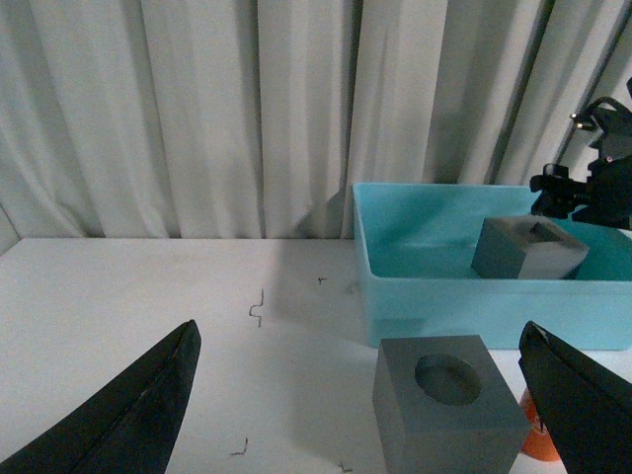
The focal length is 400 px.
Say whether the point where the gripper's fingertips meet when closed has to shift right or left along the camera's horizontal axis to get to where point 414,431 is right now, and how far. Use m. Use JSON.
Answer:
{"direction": "right", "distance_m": 0.058}

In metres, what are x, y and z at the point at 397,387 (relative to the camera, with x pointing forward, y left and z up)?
(0.297, -0.062, -0.109)

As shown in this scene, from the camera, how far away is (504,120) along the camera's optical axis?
0.548 m

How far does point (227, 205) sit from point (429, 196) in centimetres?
30.2

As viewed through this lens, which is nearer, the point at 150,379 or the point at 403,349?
the point at 150,379

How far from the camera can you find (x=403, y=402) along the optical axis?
0.939ft

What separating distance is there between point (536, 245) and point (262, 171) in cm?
37.1

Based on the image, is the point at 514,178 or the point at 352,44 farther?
the point at 514,178

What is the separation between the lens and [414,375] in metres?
0.307

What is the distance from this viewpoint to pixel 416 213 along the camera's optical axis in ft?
1.948

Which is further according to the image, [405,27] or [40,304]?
[40,304]

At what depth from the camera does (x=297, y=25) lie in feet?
1.476

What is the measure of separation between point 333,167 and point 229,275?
21.1 centimetres

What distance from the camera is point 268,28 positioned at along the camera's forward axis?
450 millimetres

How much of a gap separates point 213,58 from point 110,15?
12.3 centimetres

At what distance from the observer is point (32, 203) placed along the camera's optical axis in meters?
0.589

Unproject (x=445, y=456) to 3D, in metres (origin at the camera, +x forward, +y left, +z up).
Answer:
(0.282, -0.094, -0.154)

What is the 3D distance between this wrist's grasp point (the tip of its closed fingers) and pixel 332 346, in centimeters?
35.4

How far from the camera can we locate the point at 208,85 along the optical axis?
493mm

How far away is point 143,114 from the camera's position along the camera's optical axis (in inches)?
20.62

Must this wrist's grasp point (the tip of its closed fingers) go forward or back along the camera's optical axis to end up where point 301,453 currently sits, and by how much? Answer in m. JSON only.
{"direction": "forward", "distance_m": 0.234}

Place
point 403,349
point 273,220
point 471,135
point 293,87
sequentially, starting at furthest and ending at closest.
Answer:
point 273,220, point 471,135, point 293,87, point 403,349

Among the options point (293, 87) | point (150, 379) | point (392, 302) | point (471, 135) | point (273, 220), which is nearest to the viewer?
point (150, 379)

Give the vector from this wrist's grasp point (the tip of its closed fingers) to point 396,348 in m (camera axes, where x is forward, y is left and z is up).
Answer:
(0.230, -0.059, -0.067)

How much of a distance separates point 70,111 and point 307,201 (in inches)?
13.19

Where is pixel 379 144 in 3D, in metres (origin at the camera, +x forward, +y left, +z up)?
(0.533, -0.087, 0.133)

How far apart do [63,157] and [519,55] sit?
2.071 feet
